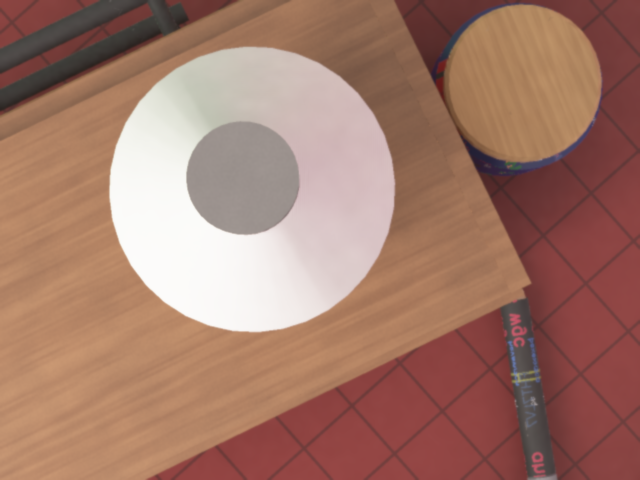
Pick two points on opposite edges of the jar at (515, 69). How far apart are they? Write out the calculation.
True span ≈ 8.7 cm
Endpoints: (486, 9), (558, 158)
Apparent span = √((558 − 486)² + (158 − 9)²) = 165 px
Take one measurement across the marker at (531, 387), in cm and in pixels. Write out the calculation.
True span ≈ 1.5 cm
Endpoints: (514, 391), (541, 386)
Apparent span = √((541 − 514)² + (391 − 386)²) = 27 px
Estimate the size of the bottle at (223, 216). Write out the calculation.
True span ≈ 8.7 cm
Endpoints: (152, 289), (352, 88)
Apparent span = √((352 − 152)² + (289 − 88)²) = 284 px
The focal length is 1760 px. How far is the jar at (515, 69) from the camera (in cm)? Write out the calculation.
Distance = focal length × true span ÷ apparent span = 1760 × 8.7 ÷ 165 = 92.8 cm
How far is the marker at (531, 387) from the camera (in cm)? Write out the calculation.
Distance = focal length × true span ÷ apparent span = 1760 × 1.5 ÷ 27 = 97.8 cm
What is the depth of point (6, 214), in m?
0.776
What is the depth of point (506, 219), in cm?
100.1
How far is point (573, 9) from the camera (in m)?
1.002
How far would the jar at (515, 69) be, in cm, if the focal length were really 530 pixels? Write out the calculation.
Distance = focal length × true span ÷ apparent span = 530 × 8.7 ÷ 165 = 27.9 cm
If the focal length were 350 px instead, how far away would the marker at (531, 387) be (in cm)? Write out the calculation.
Distance = focal length × true span ÷ apparent span = 350 × 1.5 ÷ 27 = 19.4 cm
